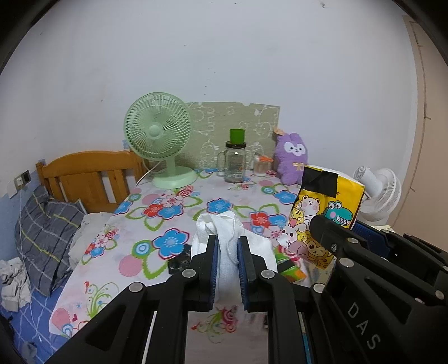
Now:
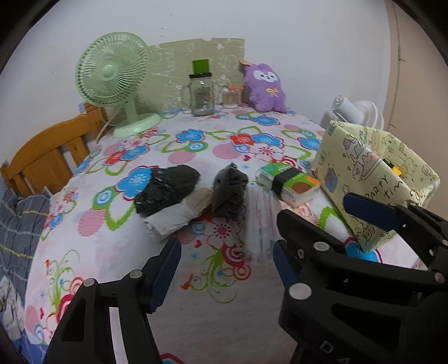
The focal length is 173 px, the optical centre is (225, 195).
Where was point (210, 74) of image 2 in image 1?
[244, 145]
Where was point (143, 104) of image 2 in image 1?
[182, 156]
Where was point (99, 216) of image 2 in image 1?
[137, 263]
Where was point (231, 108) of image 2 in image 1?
[260, 176]
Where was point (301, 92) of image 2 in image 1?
[327, 161]
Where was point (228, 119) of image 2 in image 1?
[254, 192]
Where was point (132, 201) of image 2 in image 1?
[165, 260]
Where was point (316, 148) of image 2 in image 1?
hidden
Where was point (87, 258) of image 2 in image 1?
hidden
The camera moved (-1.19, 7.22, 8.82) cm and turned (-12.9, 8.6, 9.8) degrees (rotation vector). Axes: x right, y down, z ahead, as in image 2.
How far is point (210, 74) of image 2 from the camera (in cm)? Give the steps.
Same point in image 1: (244, 145)
Lens distortion: too large to triangulate
Estimated depth ≈ 42.1 cm
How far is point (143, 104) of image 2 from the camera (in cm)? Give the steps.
Same point in image 1: (182, 156)
Lens distortion: too large to triangulate
Estimated depth ≈ 53.0 cm
